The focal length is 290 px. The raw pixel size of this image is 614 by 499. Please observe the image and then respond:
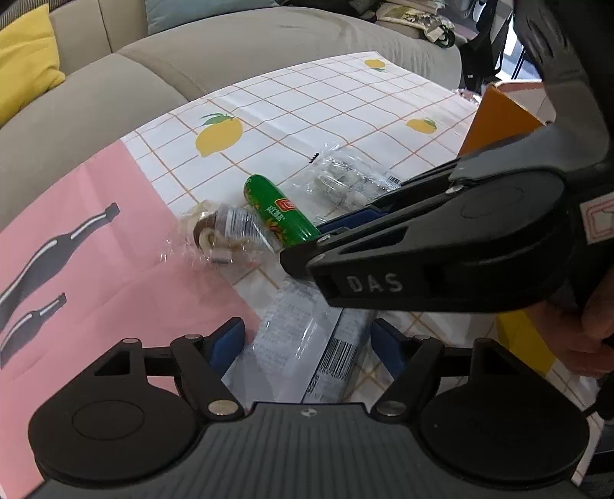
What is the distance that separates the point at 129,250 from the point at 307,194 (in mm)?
146

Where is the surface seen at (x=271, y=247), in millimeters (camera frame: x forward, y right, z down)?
(189, -25, -6)

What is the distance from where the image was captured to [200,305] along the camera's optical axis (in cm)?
16.8

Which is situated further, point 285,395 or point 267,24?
point 267,24

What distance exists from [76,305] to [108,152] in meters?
0.192

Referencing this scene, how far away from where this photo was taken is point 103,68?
0.420 m

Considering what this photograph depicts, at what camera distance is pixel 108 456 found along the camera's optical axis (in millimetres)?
36

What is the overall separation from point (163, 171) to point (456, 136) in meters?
0.330

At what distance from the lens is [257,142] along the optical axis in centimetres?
25.8

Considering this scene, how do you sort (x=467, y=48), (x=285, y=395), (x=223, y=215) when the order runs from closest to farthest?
1. (x=285, y=395)
2. (x=223, y=215)
3. (x=467, y=48)

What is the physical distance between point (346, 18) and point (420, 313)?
83.9 centimetres

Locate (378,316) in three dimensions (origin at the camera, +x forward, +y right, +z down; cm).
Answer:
(17.0, 4.3, 3.7)

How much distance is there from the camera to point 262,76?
0.354 m

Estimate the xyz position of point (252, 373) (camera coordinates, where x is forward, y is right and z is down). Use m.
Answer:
(0.139, -0.029, 0.061)

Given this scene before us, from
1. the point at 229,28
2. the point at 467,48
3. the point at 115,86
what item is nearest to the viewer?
the point at 115,86

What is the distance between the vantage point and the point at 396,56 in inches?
22.83

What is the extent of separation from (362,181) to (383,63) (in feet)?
1.242

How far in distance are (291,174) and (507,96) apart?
7.10 inches

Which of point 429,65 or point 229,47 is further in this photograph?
point 429,65

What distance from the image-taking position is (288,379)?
13.8 centimetres

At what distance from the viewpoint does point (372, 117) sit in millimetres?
298

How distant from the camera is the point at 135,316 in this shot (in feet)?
0.522
